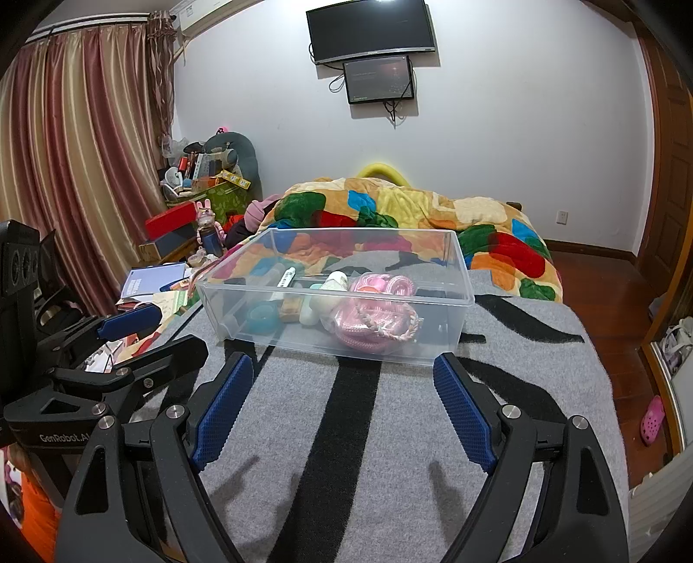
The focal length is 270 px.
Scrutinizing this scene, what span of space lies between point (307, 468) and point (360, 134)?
1741 mm

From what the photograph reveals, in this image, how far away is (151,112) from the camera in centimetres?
135.6

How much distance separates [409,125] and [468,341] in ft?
5.153

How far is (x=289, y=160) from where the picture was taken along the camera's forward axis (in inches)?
67.38

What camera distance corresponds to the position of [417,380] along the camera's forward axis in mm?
211

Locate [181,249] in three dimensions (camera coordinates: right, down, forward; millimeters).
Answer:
(-789, -190, 1152)

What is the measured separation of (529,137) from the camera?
3.767ft

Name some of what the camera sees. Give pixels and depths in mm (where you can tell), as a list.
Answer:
- white bottle [334,284]
- teal tape roll [262,318]: 248 mm
- grey striped blanket [542,368]: 186 mm
- clear plastic bin [459,321]
- colourful patchwork quilt [498,225]: 660 mm

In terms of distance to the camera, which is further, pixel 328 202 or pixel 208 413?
pixel 328 202

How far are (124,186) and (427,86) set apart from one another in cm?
204.4

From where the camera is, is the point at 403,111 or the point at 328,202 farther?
the point at 403,111

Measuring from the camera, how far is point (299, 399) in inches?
8.22

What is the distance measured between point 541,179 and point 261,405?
191.0 centimetres

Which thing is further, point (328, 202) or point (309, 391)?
point (328, 202)

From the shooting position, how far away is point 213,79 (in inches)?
55.83

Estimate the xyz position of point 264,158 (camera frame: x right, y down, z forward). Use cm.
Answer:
(-55.2, -94.4, 174.3)

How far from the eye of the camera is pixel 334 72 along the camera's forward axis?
128.1cm

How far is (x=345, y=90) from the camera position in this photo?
1.340 meters
